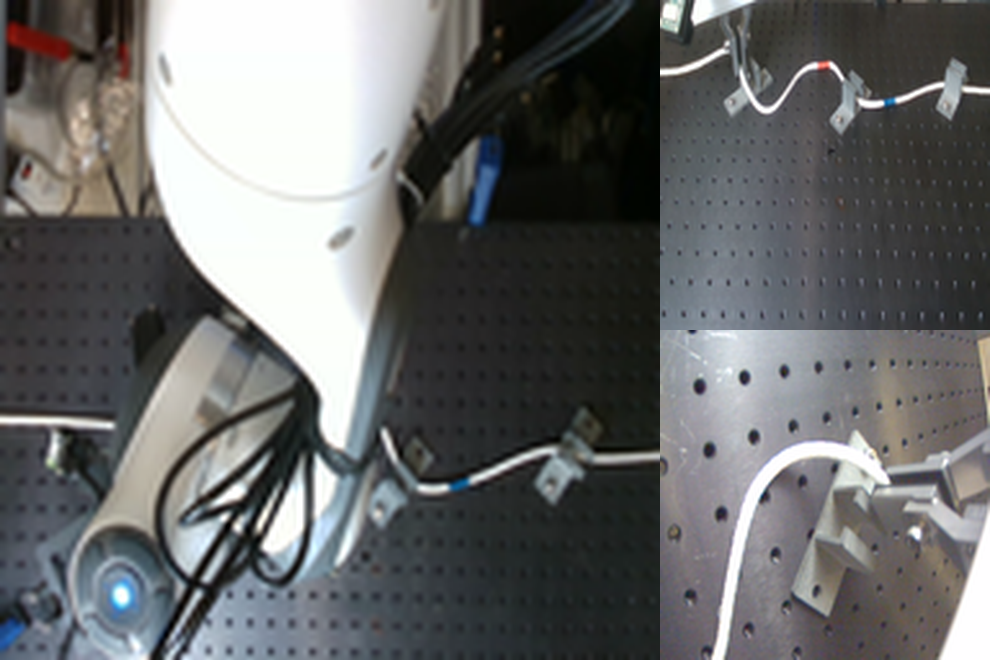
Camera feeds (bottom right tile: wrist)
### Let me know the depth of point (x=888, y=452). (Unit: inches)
I'd estimate 8.0 inches.

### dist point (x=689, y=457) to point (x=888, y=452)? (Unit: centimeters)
Looks like 14.1 centimeters.

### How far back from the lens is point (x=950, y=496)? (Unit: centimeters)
11.5 centimeters.

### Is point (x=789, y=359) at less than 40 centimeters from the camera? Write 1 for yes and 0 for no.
1

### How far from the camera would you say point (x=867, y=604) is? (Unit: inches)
The depth is 7.5 inches.

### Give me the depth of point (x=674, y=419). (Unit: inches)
That's 4.4 inches.

